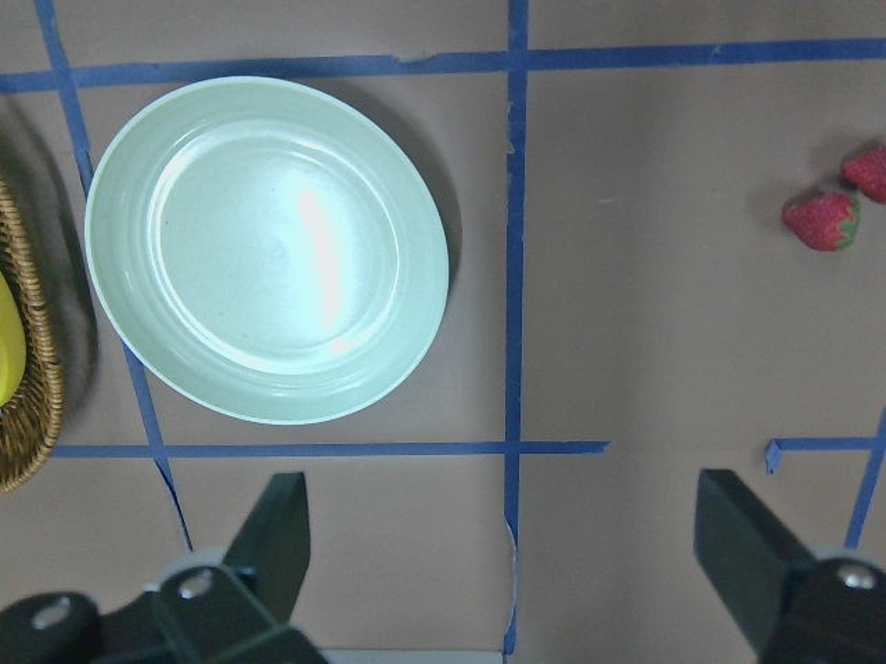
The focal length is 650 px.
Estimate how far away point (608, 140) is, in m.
0.343
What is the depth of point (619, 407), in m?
0.410
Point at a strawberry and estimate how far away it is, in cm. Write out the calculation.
Location: (823, 220)
Edges: (820, 192), (820, 249)
Size in the image = 249 − 192 = 57 px
Actual size ≈ 3.0 cm
Distance from the camera = focal length × actual size ÷ size in the image = 650 × 3.0 ÷ 57 = 34.2 cm
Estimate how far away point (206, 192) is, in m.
0.354
